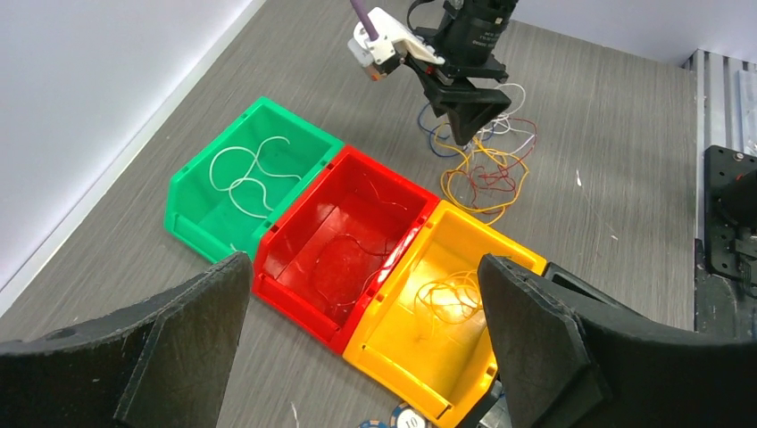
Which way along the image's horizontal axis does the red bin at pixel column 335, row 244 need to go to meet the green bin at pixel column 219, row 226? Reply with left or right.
Left
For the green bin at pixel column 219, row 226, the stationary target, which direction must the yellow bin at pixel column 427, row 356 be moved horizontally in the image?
Left
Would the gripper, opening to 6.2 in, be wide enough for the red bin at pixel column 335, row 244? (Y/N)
Y
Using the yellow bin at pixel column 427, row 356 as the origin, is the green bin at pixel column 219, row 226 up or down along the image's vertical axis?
Up
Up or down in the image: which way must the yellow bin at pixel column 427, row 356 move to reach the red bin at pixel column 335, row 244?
Up
